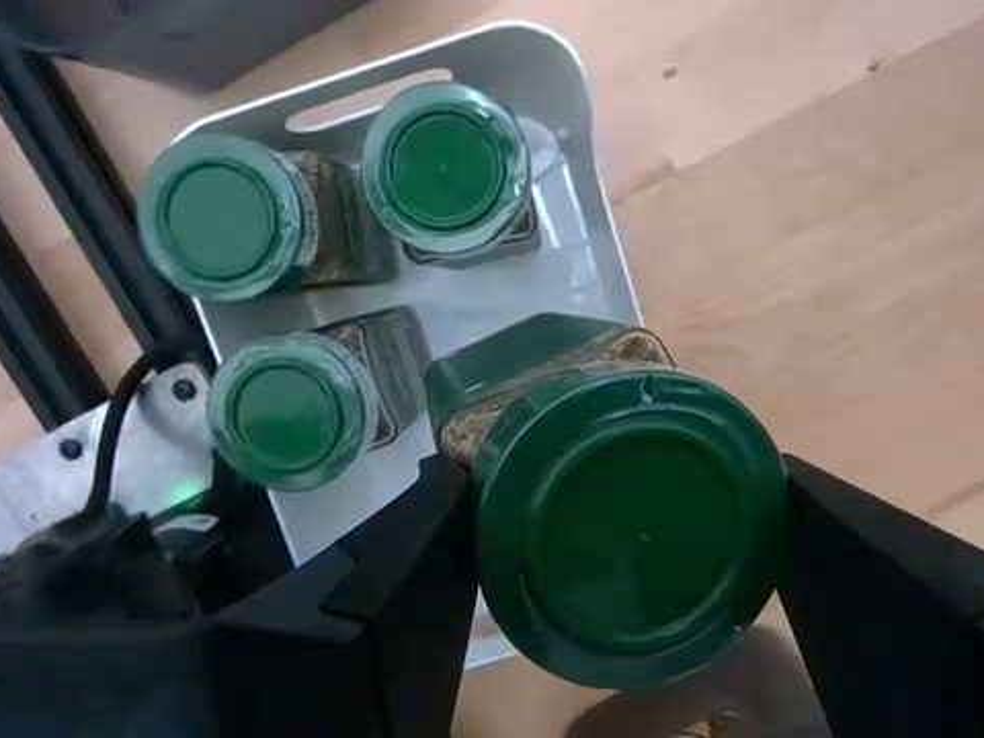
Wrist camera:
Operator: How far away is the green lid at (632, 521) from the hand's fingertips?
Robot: Estimated at 2.1 cm.
